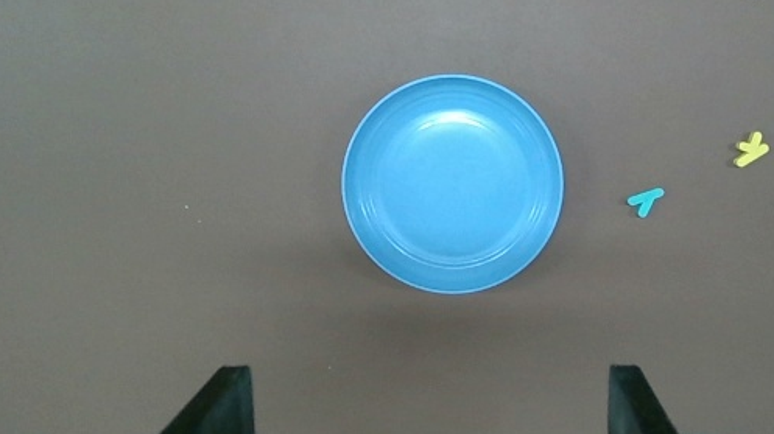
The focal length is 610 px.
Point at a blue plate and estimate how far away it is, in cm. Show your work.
Pixel: (450, 182)
Edge pixels: (341, 184), (564, 184)
Span in pixels = 564 − 341 = 223 px
Actual span ≈ 19.9 cm
Depth = focal length × actual span / span in pixels = 610 × 19.9 / 223 = 54.4 cm
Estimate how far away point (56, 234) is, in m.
0.559
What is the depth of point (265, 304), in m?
0.567
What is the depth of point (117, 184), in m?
0.558
